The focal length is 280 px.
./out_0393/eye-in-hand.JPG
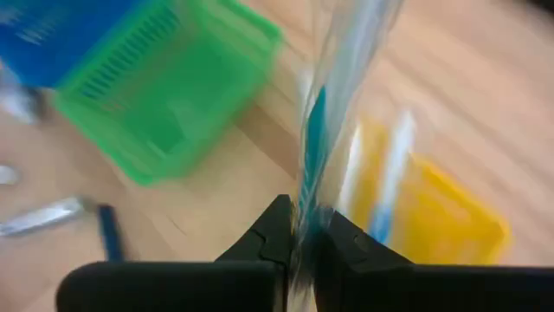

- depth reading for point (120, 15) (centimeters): 23
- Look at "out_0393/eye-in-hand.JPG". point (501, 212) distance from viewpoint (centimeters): 22
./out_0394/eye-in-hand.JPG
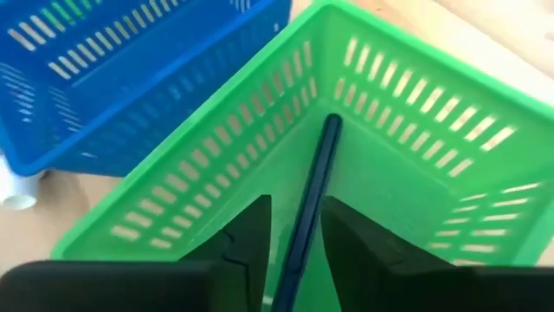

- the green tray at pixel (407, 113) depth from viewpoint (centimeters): 13
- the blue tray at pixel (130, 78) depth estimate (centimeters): 19
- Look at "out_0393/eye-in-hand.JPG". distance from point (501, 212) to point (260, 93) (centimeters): 22
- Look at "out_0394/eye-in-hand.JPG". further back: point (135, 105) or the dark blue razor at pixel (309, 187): dark blue razor at pixel (309, 187)
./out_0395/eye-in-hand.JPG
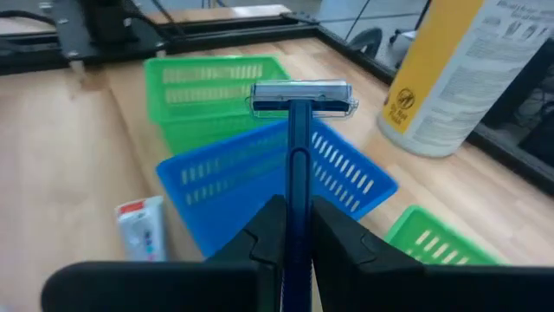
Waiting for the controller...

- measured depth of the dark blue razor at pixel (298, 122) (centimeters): 11
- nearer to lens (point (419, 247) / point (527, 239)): point (419, 247)
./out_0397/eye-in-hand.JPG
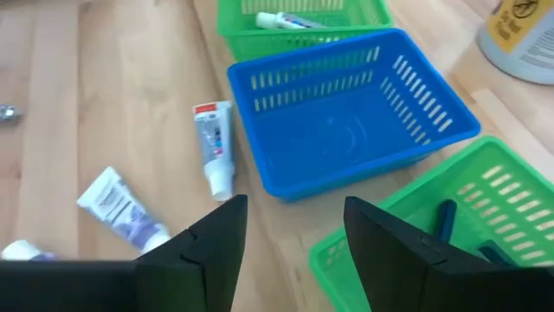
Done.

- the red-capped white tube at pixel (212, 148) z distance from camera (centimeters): 23
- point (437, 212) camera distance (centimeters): 21
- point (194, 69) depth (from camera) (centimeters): 29
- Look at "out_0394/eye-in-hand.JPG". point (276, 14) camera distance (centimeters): 13
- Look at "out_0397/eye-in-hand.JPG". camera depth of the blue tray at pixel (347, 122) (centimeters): 26
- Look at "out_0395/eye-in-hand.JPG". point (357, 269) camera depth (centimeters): 6
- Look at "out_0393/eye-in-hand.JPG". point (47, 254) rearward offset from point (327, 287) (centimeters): 17
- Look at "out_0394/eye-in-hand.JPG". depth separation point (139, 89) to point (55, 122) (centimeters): 4
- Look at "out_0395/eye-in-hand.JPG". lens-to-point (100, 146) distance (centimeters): 28
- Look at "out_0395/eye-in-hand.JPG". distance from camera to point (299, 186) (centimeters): 10
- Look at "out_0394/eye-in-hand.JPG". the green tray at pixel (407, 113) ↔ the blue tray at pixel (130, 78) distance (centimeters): 18
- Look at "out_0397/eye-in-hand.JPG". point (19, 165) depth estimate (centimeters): 24
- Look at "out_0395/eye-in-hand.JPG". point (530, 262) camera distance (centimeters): 26
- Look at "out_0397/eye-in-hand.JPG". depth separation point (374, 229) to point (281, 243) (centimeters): 13
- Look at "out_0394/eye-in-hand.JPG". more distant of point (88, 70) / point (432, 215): point (88, 70)
